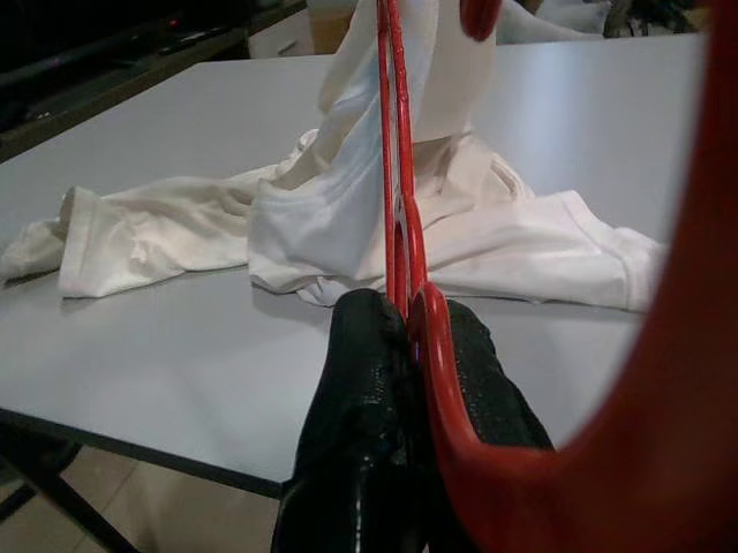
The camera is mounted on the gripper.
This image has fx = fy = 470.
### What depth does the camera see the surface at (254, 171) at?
~408 millimeters

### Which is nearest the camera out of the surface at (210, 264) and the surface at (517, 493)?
The surface at (517, 493)

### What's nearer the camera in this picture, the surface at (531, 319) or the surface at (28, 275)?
The surface at (531, 319)

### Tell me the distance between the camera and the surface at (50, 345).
~282 millimeters

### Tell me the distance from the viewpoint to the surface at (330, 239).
~255 millimeters

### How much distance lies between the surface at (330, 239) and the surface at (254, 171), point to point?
~186 millimeters

